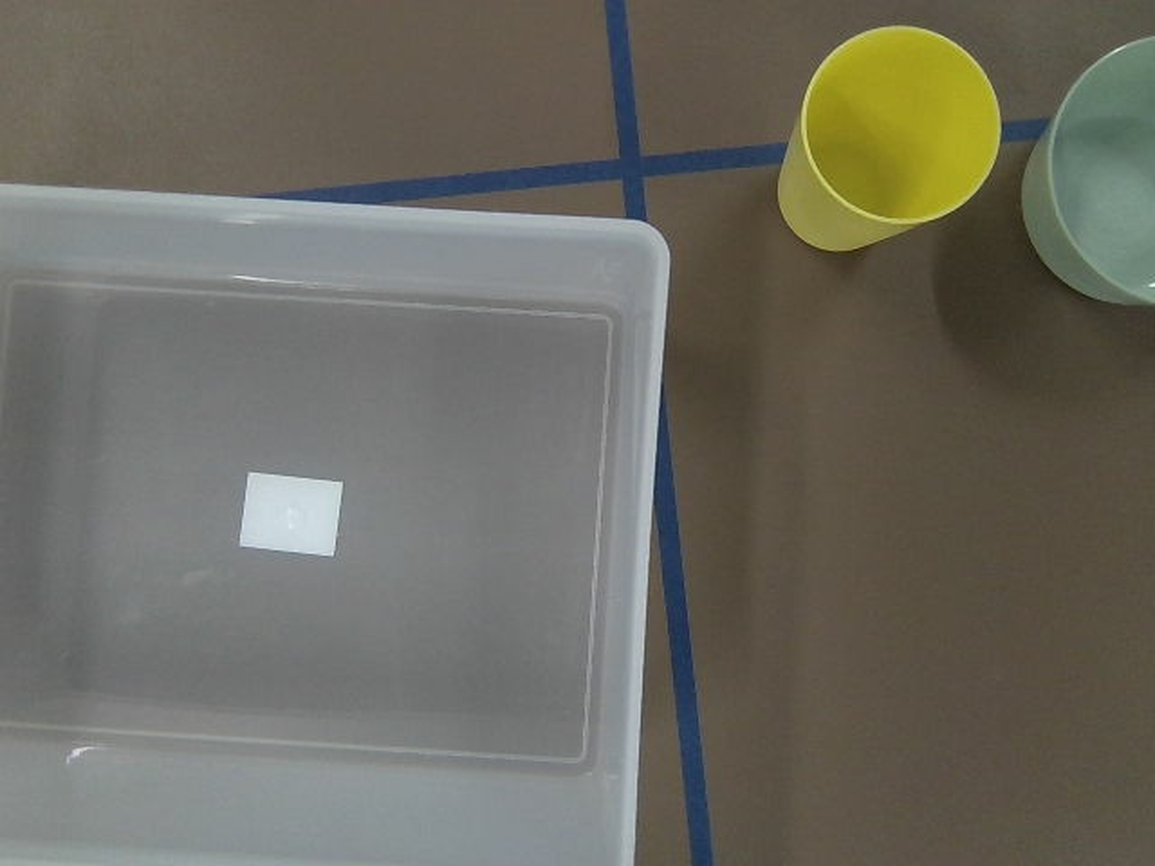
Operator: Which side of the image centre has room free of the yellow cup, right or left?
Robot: Left.
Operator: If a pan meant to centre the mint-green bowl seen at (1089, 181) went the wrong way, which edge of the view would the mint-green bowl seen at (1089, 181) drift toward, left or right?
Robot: Right.
